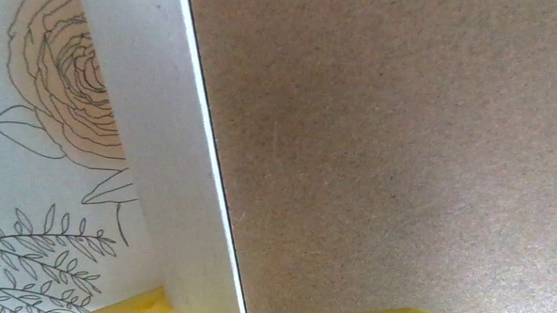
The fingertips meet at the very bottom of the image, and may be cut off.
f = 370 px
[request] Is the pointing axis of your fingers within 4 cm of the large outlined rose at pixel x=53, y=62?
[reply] No.
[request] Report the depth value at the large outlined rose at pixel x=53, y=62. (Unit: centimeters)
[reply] 7.2 cm.
